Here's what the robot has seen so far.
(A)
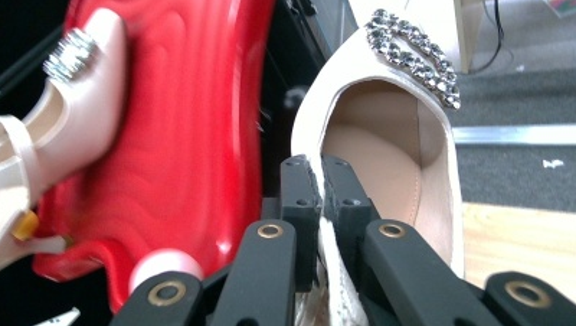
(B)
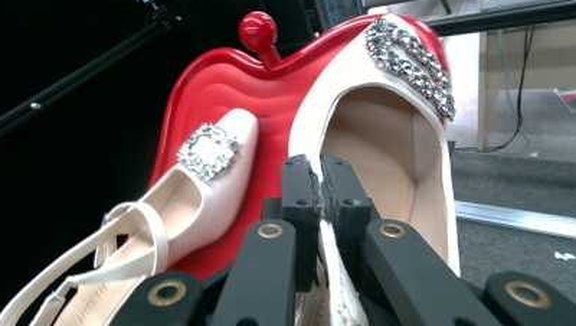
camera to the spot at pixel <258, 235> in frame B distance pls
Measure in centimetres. Roughly 7.1 centimeters.
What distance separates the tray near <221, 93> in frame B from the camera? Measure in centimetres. Approximately 32.1 centimeters.
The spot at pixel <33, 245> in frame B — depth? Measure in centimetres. Somewhere near 96.3 centimeters.
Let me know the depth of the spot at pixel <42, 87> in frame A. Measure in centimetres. Around 99.7 centimeters.
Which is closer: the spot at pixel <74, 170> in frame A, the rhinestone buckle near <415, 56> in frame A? Should be the rhinestone buckle near <415, 56> in frame A.
